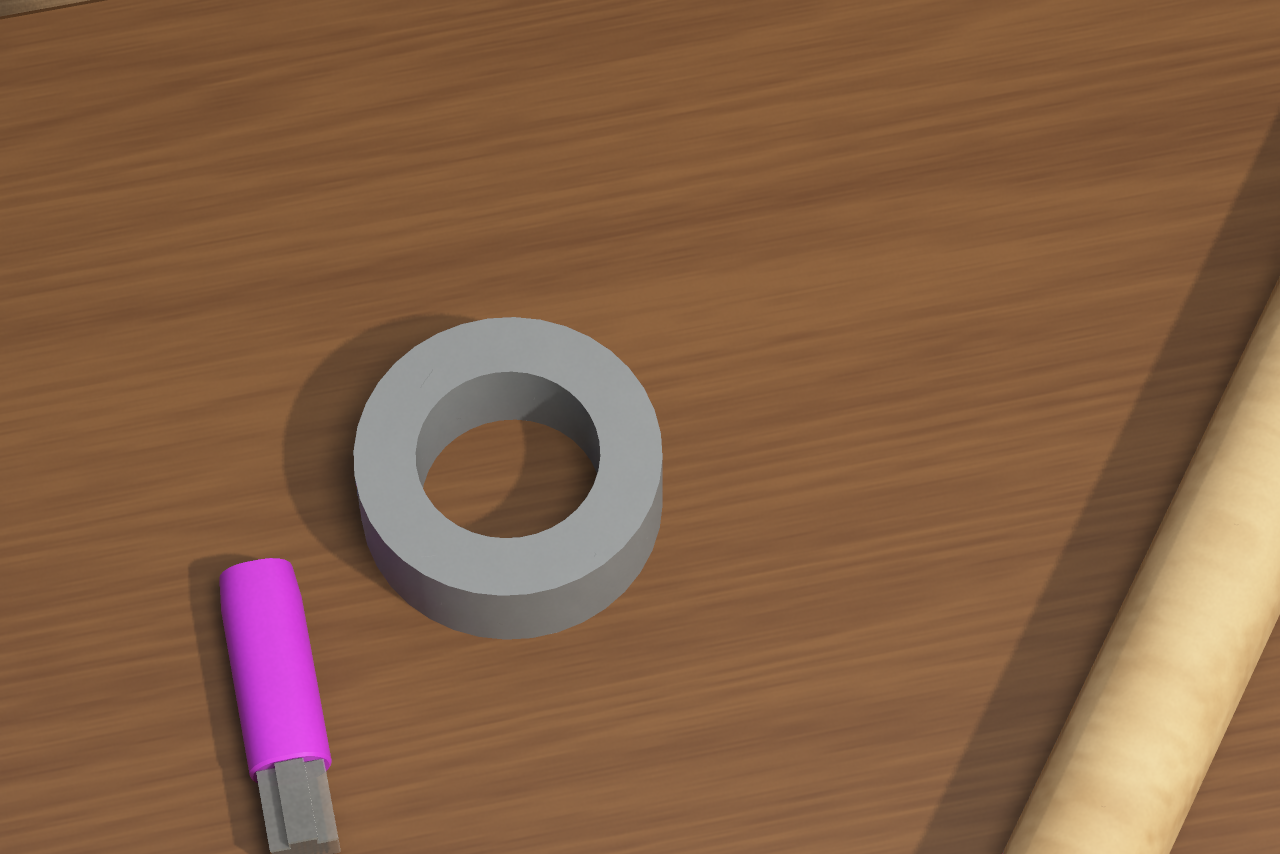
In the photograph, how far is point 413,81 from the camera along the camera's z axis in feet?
2.510

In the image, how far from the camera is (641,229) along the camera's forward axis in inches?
29.56

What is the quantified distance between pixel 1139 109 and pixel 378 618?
0.172m

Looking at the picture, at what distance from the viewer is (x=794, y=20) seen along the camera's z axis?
77.0cm

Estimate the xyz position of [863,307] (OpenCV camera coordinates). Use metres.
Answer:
(0.041, -0.022, 0.743)

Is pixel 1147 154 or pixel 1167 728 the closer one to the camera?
pixel 1167 728

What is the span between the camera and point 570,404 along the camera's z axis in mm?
719

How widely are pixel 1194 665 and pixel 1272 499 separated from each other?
0.112 feet

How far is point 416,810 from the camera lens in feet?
2.301

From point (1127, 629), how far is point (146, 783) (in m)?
0.169

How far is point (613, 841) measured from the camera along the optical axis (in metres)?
0.699

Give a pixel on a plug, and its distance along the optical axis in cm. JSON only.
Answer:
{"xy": [279, 704], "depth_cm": 69.7}

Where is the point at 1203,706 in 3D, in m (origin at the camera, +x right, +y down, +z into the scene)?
(0.094, 0.047, 0.684)

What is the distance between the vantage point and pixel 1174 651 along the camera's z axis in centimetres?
68.6

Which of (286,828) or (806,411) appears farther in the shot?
(806,411)

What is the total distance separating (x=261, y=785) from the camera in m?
0.693

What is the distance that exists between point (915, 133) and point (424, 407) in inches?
4.40
